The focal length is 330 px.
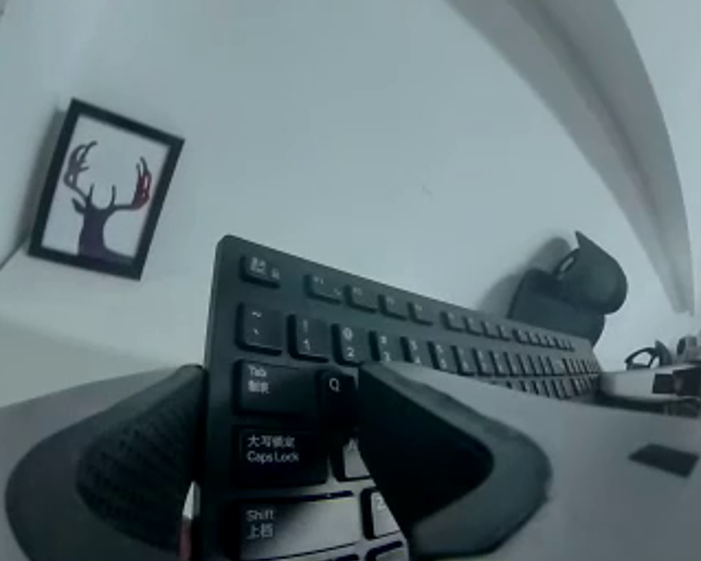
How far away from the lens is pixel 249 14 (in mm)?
315

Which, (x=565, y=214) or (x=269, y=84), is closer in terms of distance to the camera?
(x=269, y=84)

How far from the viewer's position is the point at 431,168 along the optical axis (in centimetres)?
57.3

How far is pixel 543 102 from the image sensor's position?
2.240 feet

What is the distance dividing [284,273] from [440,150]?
1.755ft

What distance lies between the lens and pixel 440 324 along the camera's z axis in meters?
0.155

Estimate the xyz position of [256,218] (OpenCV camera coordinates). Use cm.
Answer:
(-13.3, -8.5, 45.0)

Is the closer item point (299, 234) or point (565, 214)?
point (299, 234)

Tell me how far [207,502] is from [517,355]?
16.2 cm

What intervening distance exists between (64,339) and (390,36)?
2.125 ft

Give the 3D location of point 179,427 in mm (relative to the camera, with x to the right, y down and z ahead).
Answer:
(-46, 44, 86)

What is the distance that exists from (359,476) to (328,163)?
1.401 ft

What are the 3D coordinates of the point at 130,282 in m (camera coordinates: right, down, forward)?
(-0.294, 0.015, 0.393)

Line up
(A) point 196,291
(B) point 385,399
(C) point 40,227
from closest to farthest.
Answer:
(B) point 385,399, (C) point 40,227, (A) point 196,291

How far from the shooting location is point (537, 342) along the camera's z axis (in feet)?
0.648

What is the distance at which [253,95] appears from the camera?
1.215 feet

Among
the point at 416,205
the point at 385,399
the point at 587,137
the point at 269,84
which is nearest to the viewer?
the point at 385,399

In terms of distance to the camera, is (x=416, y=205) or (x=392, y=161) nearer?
(x=392, y=161)

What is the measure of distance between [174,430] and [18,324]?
16.90 inches

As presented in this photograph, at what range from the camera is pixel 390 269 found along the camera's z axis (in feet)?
2.034

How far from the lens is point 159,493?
0.077 m

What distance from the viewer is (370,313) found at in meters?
0.136

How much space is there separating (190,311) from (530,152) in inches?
30.91
